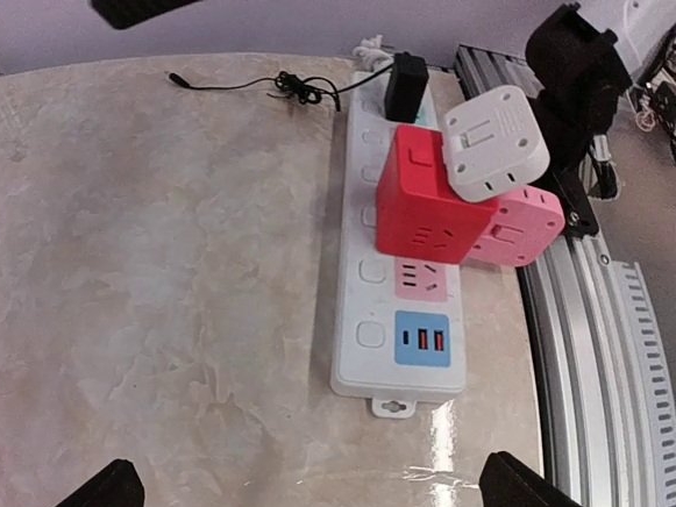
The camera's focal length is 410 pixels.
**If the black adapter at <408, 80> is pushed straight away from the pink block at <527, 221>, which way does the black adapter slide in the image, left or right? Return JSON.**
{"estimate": "left"}

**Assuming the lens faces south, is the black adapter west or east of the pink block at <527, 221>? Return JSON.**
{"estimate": "east"}

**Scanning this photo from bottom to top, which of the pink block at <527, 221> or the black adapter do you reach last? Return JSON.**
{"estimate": "the black adapter"}

